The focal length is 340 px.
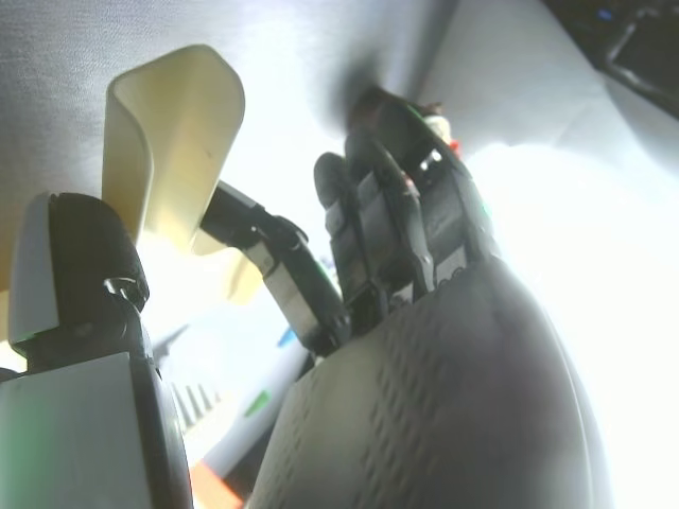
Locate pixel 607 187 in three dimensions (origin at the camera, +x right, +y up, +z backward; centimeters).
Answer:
(19.8, 6.2, -27.3)

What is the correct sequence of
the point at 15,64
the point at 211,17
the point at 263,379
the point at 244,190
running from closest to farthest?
1. the point at 15,64
2. the point at 211,17
3. the point at 244,190
4. the point at 263,379

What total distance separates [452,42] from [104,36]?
10.39 inches

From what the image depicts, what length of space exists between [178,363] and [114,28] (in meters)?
0.225

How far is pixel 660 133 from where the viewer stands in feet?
0.775

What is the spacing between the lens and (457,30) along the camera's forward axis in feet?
0.915

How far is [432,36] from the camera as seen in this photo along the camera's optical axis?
0.270 metres

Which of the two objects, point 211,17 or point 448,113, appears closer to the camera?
point 211,17

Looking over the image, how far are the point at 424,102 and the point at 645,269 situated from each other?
0.833ft

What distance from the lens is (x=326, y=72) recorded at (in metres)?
0.200

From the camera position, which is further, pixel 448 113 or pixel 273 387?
pixel 273 387

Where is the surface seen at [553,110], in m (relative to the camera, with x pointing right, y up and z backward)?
(0.148, 0.117, -0.261)

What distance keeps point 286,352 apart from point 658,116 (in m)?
0.472

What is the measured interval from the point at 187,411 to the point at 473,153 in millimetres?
328

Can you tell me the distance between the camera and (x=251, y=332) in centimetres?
35.0

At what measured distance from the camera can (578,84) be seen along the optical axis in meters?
0.244

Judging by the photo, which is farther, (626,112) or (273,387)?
(273,387)

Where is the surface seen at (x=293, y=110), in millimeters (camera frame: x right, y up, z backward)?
(-38, 89, -199)

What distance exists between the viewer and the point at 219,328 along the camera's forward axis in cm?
28.5

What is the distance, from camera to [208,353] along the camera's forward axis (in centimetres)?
29.0

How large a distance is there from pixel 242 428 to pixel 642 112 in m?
0.633

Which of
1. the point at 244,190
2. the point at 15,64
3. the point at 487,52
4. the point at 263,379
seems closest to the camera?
the point at 15,64

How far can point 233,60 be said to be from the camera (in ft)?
0.487
